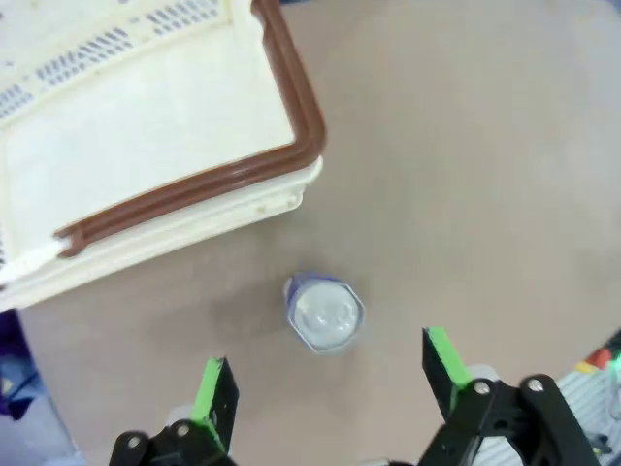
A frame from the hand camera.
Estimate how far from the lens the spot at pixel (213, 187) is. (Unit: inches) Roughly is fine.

7 in

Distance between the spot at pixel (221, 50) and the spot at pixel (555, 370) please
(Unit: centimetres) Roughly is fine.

61 cm

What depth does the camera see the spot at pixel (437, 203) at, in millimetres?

385 mm

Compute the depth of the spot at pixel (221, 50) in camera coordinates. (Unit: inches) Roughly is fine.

14 in

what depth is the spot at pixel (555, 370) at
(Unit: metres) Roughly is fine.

0.41 m

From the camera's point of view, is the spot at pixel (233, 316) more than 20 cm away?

Yes

